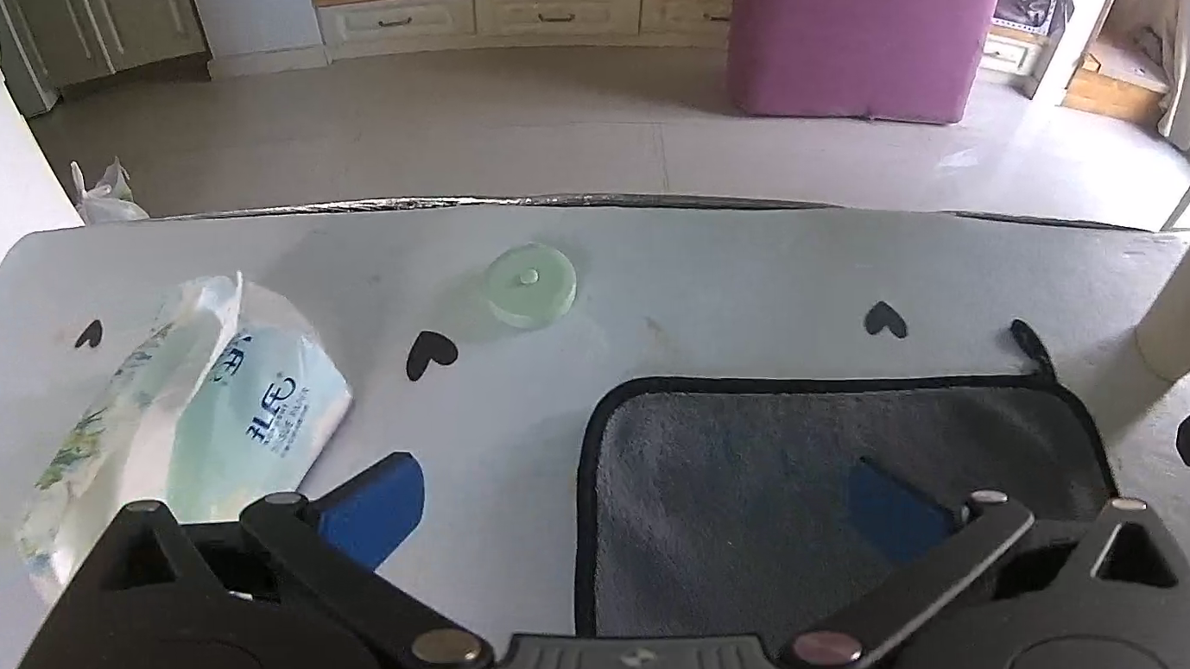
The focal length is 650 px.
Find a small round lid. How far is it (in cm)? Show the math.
Position in the image: (530, 284)
Edge pixels: (488, 301), (575, 272)
Apparent span = sqrt((575 - 488)**2 + (301 - 272)**2) = 92 px
Real span ~ 5.1 cm
Depth = focal length * real span / apparent span = 650 * 5.1 / 92 = 36.0 cm
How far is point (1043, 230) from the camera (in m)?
0.426
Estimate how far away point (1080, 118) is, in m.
1.965
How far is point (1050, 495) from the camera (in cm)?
28.6
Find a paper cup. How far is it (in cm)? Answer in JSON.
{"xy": [1178, 339], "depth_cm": 32.3}
